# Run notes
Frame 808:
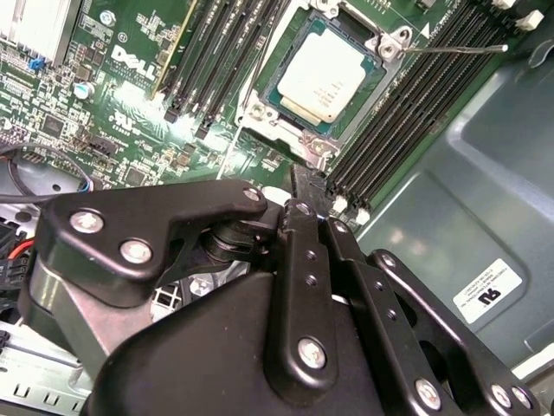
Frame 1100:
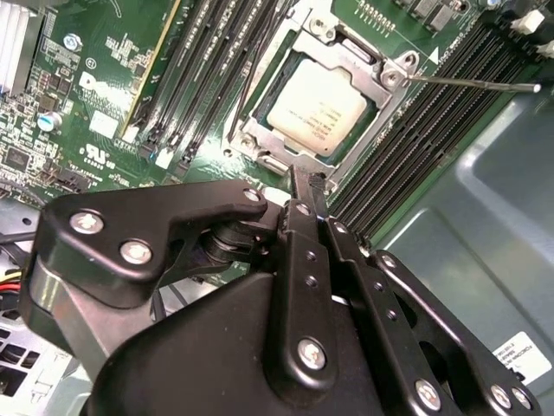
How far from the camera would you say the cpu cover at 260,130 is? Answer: 18.6 centimeters
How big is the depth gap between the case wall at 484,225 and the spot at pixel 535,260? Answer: 2.9 centimeters
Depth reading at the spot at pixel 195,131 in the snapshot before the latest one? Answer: 22.4 centimeters
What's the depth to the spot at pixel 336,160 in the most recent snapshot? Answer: 20.2 centimeters
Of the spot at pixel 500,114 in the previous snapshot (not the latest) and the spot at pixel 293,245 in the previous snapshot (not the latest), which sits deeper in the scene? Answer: the spot at pixel 500,114 in the previous snapshot (not the latest)
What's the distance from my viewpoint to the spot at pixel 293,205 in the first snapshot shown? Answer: 12.5 centimeters
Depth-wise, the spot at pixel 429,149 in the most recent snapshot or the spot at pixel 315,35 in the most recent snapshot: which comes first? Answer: the spot at pixel 315,35 in the most recent snapshot
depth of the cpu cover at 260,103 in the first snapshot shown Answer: 21.2 centimeters
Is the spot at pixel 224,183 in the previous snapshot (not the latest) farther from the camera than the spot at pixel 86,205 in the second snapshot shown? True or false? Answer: true
